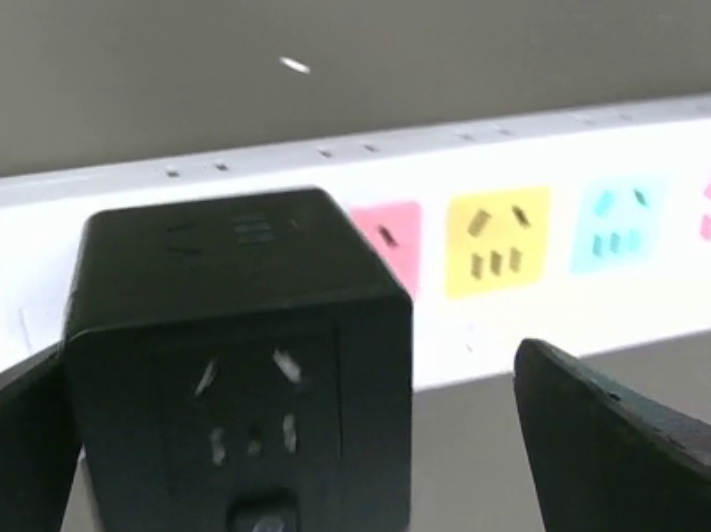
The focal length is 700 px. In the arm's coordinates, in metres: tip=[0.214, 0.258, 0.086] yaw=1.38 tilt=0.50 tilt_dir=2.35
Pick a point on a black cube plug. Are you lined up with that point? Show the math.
Black cube plug: pixel (240, 384)
Spot straight below the gripper: (302, 359)
Offset right in the picture ~ -0.016 m
Offset up in the picture ~ 0.003 m
Picture right, in the arm's axes = (cos(yaw), sin(yaw)) = (cos(1.38), sin(1.38)) = (0.190, 0.982)
Picture up, in the arm's axes = (-sin(yaw), cos(yaw)) = (-0.982, 0.190)
Move = offset right * picture right + offset up * picture up = -0.016 * (0.190, 0.982) + 0.003 * (-0.982, 0.190) = (-0.006, -0.015) m
Target = tip + move = (0.214, 0.258) + (-0.006, -0.015) = (0.208, 0.243) m
Length of the move = sqrt((-0.006)**2 + (-0.015)**2) = 0.016 m
Lined up (within 0.02 m)? 0.016 < 0.02, so yes
